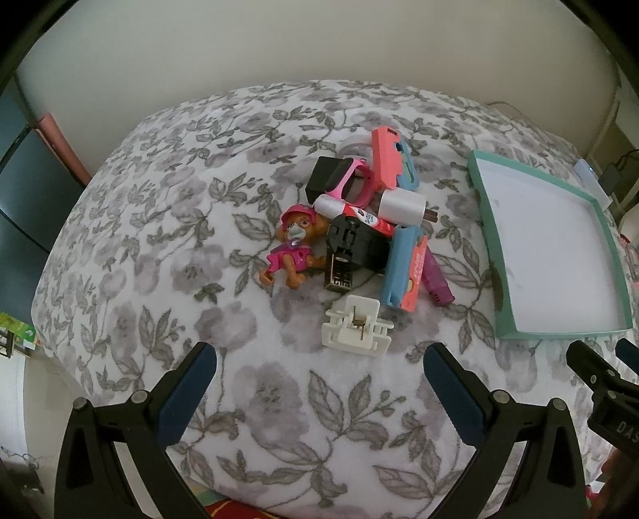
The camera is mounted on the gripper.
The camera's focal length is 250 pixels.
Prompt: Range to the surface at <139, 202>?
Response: Seen from the camera, the surface at <139, 202> lies at a depth of 32 cm.

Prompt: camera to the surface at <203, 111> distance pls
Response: The surface at <203, 111> appears at a camera distance of 43 cm.

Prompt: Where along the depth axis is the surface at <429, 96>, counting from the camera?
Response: The camera is separated from the surface at <429, 96> by 36 cm.

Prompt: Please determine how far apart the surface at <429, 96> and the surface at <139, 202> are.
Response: The Euclidean distance from the surface at <429, 96> to the surface at <139, 202> measures 58 cm.

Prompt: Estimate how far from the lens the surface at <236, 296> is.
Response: Seen from the camera, the surface at <236, 296> lies at a depth of 23 cm.

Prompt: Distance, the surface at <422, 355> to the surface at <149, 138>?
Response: The segment joining the surface at <422, 355> and the surface at <149, 138> has a length of 70 cm.

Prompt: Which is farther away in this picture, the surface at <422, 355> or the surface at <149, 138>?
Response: Comparing how far the surface at <422, 355> and the surface at <149, 138> are from the camera, the farther is the surface at <149, 138>.

